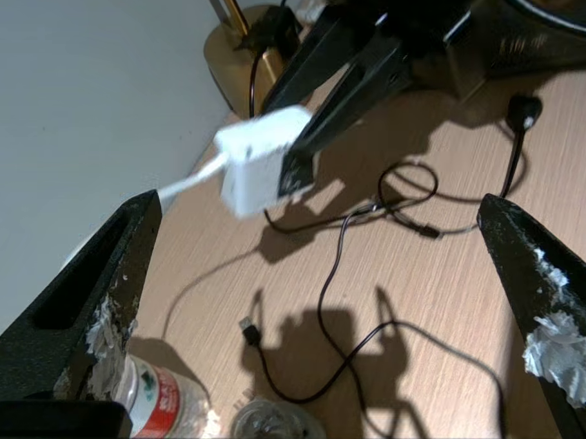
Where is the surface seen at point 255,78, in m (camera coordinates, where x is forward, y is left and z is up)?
(0.518, 0.047, 0.176)

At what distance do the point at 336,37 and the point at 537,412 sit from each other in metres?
0.31

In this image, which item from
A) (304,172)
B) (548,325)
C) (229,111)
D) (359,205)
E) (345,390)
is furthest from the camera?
(229,111)

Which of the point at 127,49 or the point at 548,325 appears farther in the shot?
the point at 127,49

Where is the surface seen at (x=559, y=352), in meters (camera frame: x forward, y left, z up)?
(0.082, -0.052, -0.026)

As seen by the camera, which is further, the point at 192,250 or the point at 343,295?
the point at 192,250

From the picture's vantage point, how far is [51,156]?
17.18 inches

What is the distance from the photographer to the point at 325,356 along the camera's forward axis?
392mm

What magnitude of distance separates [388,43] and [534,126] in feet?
1.05

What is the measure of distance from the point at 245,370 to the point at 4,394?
0.37 metres

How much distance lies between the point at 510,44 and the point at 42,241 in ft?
1.83

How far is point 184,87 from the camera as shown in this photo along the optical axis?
1.854 feet

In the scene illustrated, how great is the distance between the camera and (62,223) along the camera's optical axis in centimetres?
46.3

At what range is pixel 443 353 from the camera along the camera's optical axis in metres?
0.36

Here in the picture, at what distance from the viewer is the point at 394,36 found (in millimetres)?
212

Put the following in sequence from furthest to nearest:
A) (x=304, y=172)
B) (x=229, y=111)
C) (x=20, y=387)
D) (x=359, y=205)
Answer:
(x=229, y=111) > (x=359, y=205) > (x=304, y=172) > (x=20, y=387)

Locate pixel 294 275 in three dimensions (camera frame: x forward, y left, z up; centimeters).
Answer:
(45.1, -0.1, -6.0)

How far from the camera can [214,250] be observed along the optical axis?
1.668 feet

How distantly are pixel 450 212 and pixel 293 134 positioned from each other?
0.26 m

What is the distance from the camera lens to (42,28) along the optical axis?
399 mm

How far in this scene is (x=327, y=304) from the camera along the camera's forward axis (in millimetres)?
420

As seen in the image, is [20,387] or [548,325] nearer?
[20,387]

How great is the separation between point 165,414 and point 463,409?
0.779ft
